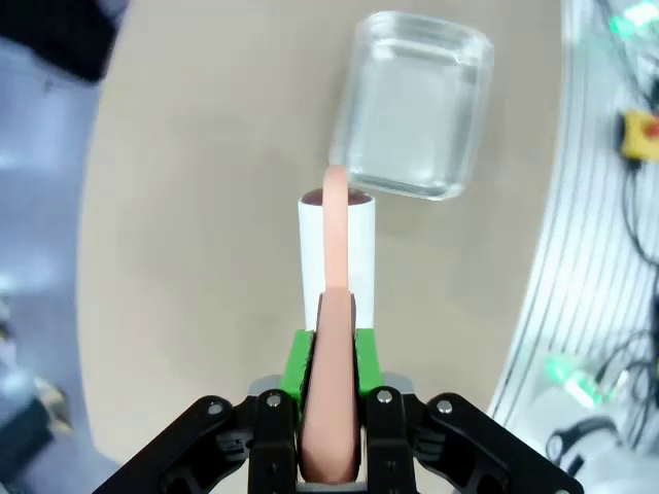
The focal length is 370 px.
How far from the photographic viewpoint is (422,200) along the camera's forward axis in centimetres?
39.6

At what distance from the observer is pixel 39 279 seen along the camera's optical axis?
1499 millimetres

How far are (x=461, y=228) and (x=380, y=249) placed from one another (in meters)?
0.094

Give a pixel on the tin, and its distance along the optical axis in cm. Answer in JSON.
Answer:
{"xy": [417, 103], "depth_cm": 38.1}

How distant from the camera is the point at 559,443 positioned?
1.407ft

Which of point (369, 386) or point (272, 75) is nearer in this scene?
point (369, 386)

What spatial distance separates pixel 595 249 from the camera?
0.507 meters

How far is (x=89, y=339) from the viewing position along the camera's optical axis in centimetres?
47.8

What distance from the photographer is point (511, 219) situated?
38.6 centimetres

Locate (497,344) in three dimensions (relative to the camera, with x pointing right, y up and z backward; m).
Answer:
(0.202, -0.109, -0.407)

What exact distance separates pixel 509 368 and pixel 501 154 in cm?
36.3

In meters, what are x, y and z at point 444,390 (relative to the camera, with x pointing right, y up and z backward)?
(0.142, -0.169, -0.422)

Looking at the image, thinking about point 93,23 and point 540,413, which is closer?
point 540,413

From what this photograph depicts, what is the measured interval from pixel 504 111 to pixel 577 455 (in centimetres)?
46.5

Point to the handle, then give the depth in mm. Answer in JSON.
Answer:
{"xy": [335, 247], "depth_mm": 170}

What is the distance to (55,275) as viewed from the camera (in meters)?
1.478

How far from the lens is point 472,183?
387mm

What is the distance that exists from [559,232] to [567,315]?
0.141 metres
